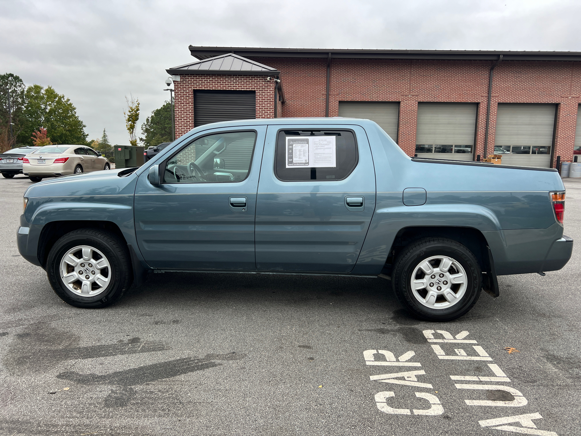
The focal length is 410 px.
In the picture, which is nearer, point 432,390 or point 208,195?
point 432,390

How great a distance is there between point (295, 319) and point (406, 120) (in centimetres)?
2159

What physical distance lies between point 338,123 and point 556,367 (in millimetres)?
2631

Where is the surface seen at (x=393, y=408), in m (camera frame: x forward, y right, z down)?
(2.47, 0.63, 1.15)

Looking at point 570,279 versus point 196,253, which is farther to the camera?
point 570,279

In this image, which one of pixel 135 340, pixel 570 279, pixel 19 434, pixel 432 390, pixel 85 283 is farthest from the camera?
pixel 570 279

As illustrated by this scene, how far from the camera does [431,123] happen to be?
23.7m

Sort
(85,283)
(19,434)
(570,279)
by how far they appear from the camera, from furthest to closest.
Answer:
(570,279)
(85,283)
(19,434)

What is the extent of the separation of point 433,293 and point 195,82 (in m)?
15.3

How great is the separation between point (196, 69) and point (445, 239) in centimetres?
1505

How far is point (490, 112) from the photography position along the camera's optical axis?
23.3 m

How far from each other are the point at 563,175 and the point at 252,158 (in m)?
26.0

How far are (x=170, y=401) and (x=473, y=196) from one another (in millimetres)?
2904

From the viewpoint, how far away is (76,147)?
57.4 ft

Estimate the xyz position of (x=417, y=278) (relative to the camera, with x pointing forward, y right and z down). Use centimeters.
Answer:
(378, 118, 57)

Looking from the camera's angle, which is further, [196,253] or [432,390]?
[196,253]

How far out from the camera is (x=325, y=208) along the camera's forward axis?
367cm

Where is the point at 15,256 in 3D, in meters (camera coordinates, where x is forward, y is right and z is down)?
(6.00, -4.07, 0.57)

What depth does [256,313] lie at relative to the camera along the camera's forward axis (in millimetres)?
3963

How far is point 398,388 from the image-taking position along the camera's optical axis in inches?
105

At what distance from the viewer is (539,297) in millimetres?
4484

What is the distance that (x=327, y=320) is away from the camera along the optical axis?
3814 mm

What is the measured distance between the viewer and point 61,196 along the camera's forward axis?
13.0 ft
